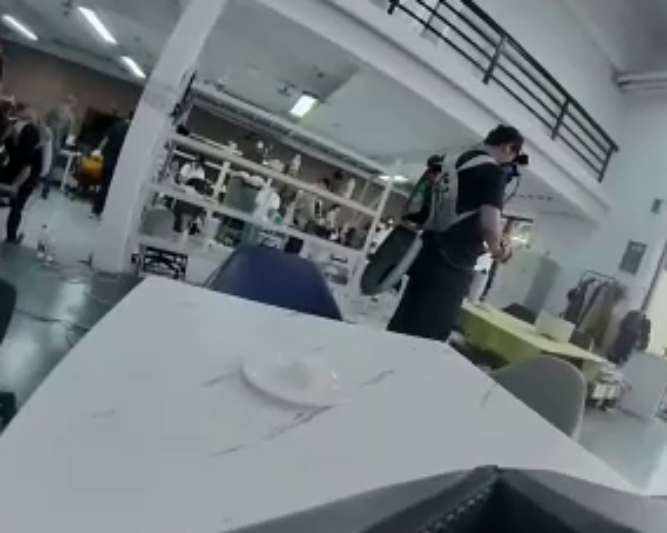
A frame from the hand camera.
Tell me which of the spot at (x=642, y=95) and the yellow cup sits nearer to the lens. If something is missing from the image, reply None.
None

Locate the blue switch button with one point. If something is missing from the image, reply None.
None

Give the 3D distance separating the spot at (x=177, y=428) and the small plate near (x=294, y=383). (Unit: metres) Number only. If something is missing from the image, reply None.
0.17

